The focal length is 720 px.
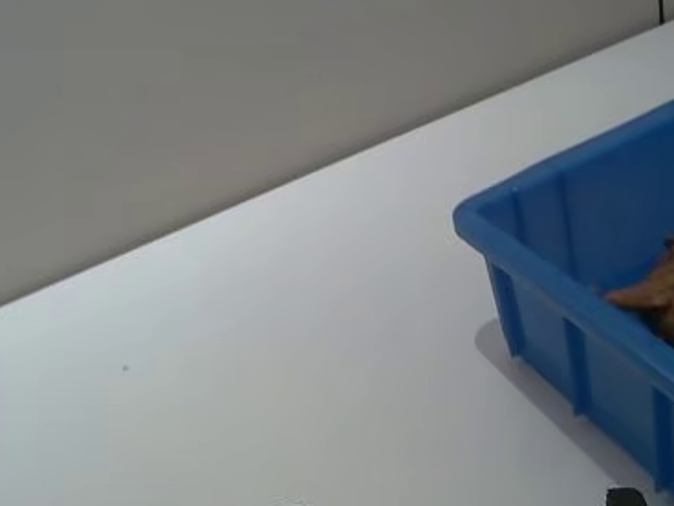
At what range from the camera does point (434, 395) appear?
306 mm

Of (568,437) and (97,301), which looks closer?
(568,437)

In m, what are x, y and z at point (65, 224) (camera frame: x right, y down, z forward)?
(-0.178, -0.018, 0.498)

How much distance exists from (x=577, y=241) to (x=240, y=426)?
170mm

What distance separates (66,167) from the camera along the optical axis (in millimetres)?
485

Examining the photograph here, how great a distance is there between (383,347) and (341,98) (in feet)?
0.816

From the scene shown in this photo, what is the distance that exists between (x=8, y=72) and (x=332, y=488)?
324mm

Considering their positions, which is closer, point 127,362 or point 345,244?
point 127,362

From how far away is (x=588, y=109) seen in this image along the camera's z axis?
0.494 m

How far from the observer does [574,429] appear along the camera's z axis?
266 millimetres

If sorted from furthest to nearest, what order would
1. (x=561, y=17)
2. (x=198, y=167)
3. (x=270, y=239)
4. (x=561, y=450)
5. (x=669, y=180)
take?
(x=561, y=17) → (x=198, y=167) → (x=270, y=239) → (x=669, y=180) → (x=561, y=450)

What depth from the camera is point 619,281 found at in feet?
1.054

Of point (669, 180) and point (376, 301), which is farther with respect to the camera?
point (376, 301)

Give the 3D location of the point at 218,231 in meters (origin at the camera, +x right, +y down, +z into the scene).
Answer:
(-0.076, -0.013, 0.483)

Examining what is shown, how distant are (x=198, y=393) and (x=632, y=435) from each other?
20.3 centimetres

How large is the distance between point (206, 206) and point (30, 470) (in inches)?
9.23

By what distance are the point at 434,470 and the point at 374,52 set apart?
0.345 meters

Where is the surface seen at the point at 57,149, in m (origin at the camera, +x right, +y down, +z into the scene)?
(-0.174, -0.065, 0.478)

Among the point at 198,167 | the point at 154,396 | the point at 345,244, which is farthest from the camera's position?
the point at 198,167

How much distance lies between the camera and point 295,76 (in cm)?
51.5

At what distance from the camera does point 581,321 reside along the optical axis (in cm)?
21.1

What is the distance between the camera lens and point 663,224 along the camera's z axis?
1.058 feet

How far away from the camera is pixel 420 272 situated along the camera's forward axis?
0.386 metres
